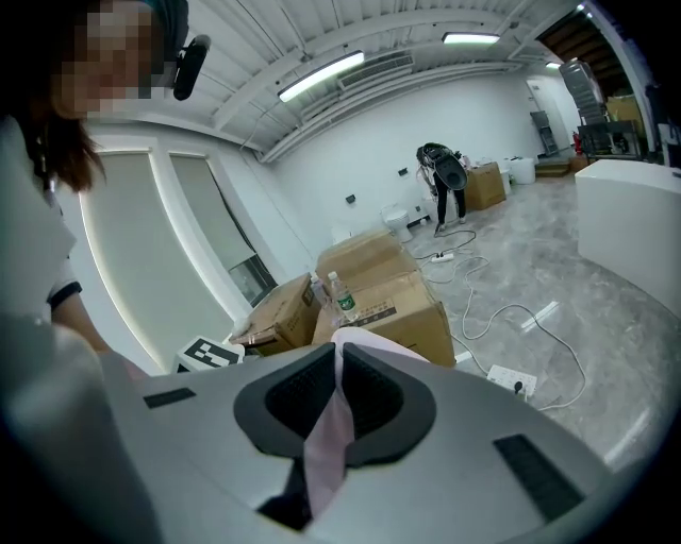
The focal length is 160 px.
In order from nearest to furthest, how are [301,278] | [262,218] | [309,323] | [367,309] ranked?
1. [367,309]
2. [309,323]
3. [301,278]
4. [262,218]

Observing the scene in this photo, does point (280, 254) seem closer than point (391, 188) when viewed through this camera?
Yes

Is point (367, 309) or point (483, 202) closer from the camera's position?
point (367, 309)

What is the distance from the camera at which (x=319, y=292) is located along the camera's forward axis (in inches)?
26.43

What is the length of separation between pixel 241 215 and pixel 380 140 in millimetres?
2697

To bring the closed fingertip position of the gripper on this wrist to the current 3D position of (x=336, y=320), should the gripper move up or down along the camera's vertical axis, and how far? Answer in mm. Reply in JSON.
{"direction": "down", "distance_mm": 195}

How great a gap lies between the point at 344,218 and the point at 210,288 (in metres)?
2.535

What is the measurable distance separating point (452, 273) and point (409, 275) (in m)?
0.803

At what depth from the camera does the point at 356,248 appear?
976mm

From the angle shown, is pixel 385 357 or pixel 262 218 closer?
pixel 385 357

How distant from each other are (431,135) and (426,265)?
263.1cm

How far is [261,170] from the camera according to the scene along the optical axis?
250.0cm

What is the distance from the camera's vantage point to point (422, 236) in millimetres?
2333

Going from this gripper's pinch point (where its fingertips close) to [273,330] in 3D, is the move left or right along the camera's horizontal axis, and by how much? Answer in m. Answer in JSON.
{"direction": "left", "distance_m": 0.355}

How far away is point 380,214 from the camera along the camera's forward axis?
285.5 cm

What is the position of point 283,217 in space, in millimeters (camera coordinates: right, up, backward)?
(-1012, 847, -2611)

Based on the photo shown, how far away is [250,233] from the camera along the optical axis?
75.94 inches

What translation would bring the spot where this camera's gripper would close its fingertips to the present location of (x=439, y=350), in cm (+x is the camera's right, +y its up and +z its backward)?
(41.4, -29.7, -46.0)

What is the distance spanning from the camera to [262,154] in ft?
8.386

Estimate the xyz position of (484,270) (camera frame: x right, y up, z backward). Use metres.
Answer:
(1.140, -0.032, -1.043)

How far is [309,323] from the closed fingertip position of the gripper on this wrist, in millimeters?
1002

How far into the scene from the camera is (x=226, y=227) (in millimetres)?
1719

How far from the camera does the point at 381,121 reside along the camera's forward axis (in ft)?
7.699

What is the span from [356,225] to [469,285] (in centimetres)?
240.3

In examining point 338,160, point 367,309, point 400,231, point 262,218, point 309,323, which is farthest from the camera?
point 338,160

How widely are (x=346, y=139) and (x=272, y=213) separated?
76.71 inches

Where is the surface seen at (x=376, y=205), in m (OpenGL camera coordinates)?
(0.646, 1.170, -2.942)
